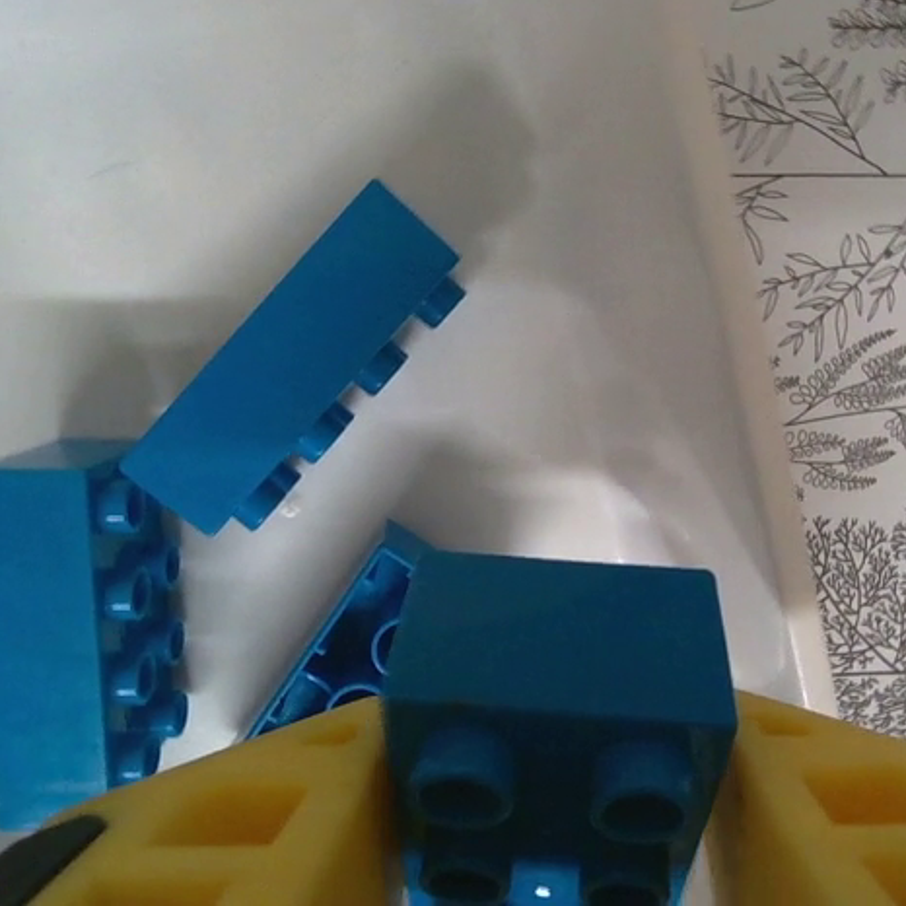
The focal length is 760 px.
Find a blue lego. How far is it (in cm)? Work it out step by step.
Position in the image: (558, 656)
Opposite edges: (385, 727), (735, 727)
Size in the image = 735 − 385 = 350 px
True size ≈ 3.2 cm
Distance = focal length × true size ÷ size in the image = 760 × 3.2 ÷ 350 = 6.9 cm
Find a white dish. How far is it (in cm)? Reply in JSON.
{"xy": [210, 129], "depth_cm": 14.6}
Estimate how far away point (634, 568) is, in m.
0.081
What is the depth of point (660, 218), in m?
0.163
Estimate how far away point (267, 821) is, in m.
0.072
